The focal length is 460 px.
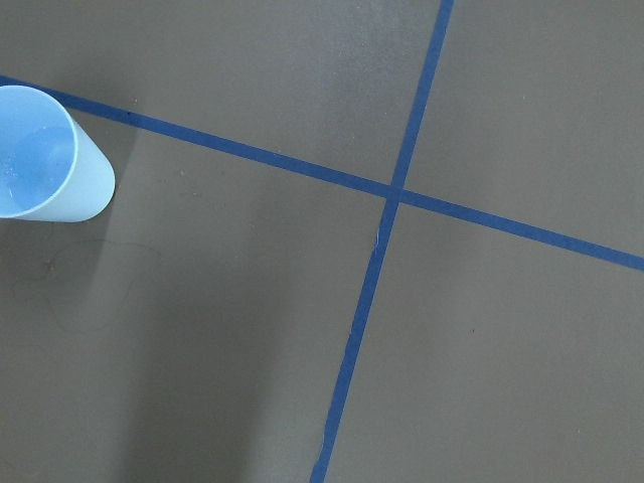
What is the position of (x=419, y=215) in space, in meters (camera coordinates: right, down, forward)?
(0.075, -0.019, 0.359)

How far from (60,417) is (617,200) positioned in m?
0.452

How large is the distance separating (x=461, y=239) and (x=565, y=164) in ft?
0.347

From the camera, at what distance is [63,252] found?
0.340 metres

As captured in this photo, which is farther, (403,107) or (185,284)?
(403,107)

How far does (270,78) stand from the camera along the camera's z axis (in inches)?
14.28

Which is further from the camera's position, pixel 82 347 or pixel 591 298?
pixel 591 298

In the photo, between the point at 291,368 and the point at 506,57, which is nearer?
the point at 291,368

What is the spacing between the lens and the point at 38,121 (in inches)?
12.00

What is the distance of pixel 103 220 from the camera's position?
344 mm

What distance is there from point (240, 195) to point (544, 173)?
0.240 meters

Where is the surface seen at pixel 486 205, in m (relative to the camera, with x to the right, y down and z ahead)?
(0.128, -0.027, 0.363)

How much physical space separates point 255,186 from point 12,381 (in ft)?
0.729

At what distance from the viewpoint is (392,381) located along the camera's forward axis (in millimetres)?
345

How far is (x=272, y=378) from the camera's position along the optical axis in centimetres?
34.0

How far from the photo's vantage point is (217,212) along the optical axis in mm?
350

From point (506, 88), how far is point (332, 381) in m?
0.269

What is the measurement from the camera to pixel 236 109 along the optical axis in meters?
0.359

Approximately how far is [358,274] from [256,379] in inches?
4.27

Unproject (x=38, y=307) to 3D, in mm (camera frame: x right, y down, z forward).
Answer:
(-205, 49, 335)

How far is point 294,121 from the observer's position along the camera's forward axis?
1.182ft
